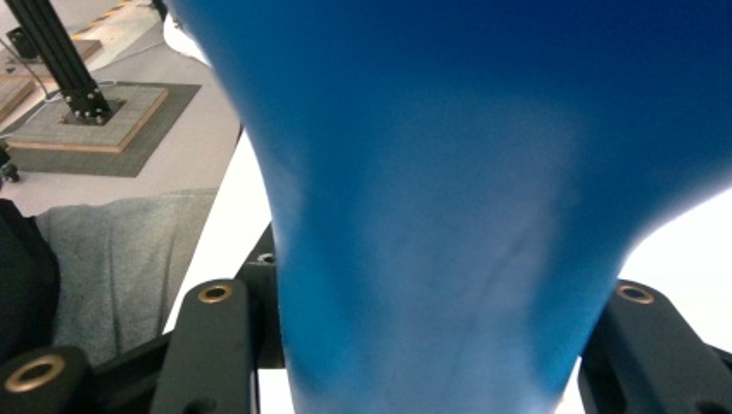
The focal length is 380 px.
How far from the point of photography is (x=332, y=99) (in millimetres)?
41

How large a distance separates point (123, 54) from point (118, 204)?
6.118ft

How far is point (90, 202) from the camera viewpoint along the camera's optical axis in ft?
3.761

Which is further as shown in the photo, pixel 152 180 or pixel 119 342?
pixel 152 180

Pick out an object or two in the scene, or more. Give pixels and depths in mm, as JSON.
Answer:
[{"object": "bottle", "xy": [449, 214], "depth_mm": 48}]

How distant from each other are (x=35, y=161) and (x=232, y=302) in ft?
5.366

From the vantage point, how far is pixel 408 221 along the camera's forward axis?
0.049 metres

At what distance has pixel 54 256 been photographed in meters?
0.328

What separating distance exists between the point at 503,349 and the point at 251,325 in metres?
0.045

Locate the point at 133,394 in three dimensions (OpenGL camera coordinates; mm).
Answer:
(-39, -32, -63)

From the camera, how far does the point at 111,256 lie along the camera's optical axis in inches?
13.81

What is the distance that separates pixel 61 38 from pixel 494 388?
1.639 meters

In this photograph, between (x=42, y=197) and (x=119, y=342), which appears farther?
(x=42, y=197)

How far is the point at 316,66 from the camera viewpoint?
0.039 metres

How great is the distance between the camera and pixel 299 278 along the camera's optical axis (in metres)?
0.064

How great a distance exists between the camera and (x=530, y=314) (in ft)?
0.194

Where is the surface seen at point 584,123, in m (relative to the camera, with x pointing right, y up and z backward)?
(0.023, 0.009, -0.039)

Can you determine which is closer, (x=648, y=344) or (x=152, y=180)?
(x=648, y=344)
